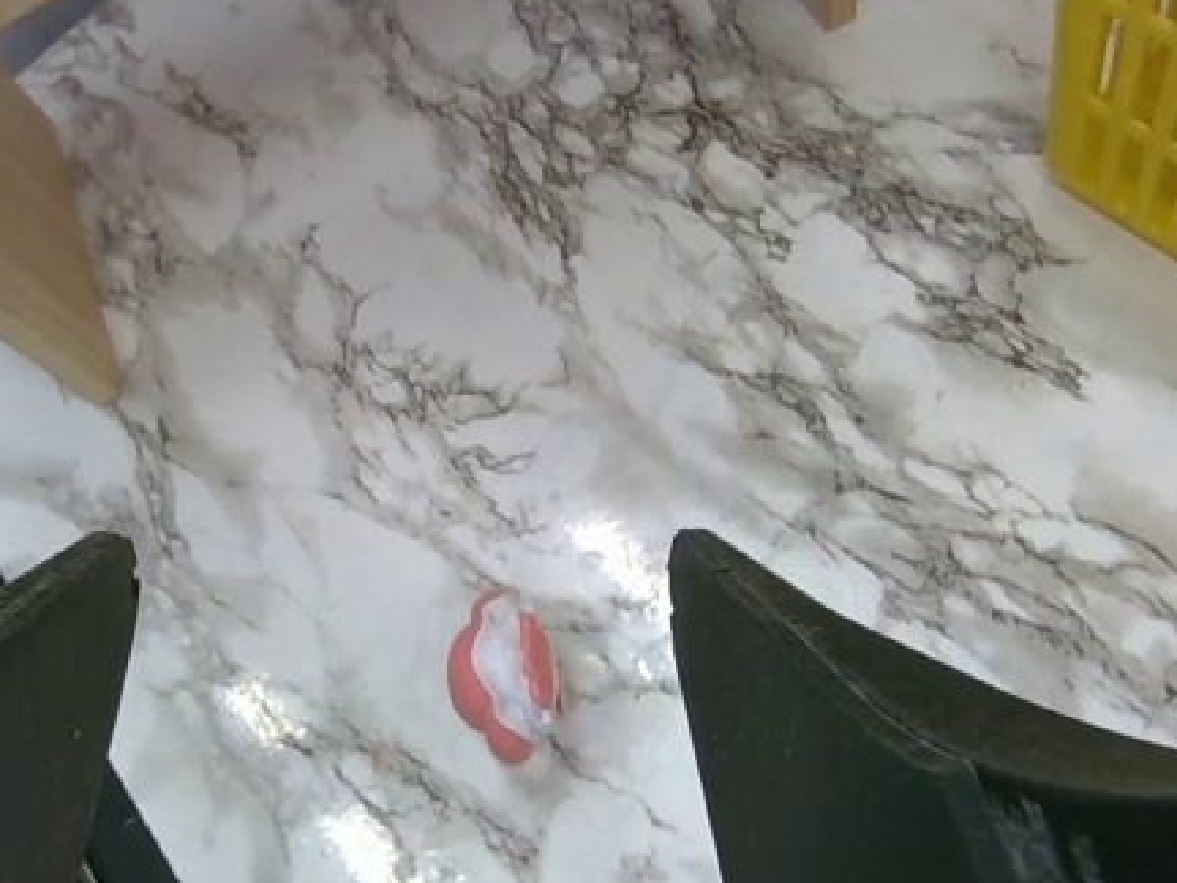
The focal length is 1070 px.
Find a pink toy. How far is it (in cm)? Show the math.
Pixel: (502, 677)
Edges: (462, 632), (552, 723)
Apparent span = √((552 − 462)² + (723 − 632)²) = 128 px
Actual span ≈ 4.2 cm
Distance = focal length × actual span / apparent span = 1070 × 4.2 / 128 = 35.1 cm
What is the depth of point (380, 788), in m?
0.410
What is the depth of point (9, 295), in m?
0.457
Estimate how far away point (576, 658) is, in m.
0.407
